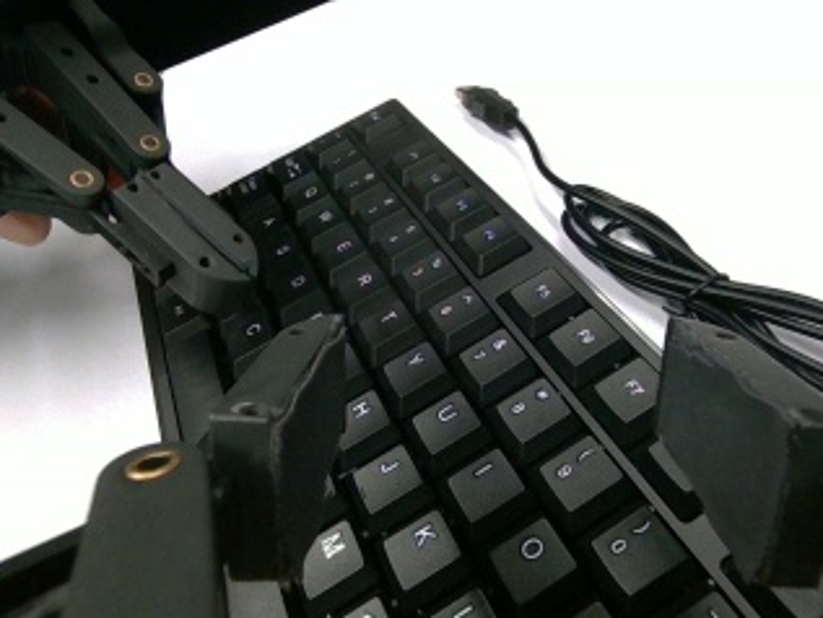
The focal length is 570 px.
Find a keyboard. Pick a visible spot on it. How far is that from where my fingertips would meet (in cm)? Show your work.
Where the fingertips would meet: pixel (490, 344), depth ≈ 11.2 cm
Keyboard: pixel (512, 512), depth ≈ 12.3 cm
Forward = object depth - fingertip depth = 12.3 - 11.2 = 1.1 cm
Right of the fingertips ≈ 0.6 cm
Down from the fingertips ≈ 3.7 cm
Straight-line distance = sqrt(forward^2 + right^2 + down^2) = sqrt(1.1^2 + 0.6^2 + 3.7^2) = 3.9 cm
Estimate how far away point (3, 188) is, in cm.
14.3
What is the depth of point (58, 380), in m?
0.207
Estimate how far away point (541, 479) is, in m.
0.125
